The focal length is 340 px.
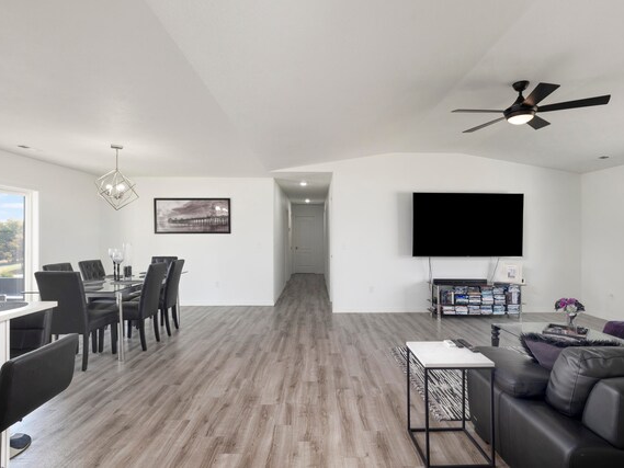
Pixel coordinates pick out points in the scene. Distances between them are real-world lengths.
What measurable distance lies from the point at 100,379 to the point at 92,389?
8.2 inches

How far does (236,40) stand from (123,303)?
130 inches

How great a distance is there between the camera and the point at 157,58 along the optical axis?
2149 mm

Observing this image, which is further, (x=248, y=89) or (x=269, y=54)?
(x=248, y=89)

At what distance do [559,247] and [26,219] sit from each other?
8505 millimetres

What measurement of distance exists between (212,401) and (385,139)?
380 cm

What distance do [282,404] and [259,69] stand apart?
251 centimetres

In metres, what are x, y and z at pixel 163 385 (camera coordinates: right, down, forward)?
(-1.30, 1.34, 3.01)

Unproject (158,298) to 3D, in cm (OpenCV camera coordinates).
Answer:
(-189, 80, 422)

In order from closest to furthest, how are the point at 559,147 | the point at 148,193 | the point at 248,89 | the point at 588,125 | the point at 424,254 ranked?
the point at 248,89, the point at 588,125, the point at 559,147, the point at 424,254, the point at 148,193

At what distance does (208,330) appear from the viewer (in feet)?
15.6

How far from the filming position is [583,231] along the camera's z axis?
5621mm

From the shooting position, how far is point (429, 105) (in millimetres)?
3385

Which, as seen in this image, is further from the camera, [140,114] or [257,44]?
[140,114]

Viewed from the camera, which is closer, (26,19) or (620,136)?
(26,19)

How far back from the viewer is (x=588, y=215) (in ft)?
18.2

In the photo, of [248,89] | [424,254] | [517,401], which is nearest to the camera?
[517,401]

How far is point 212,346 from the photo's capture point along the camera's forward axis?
13.3 ft

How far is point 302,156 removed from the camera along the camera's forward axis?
5024mm

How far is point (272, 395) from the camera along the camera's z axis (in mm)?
2785

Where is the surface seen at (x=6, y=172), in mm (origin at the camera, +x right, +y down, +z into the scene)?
(-4020, -809, 4561)

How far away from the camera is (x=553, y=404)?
154cm

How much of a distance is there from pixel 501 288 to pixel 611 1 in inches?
169
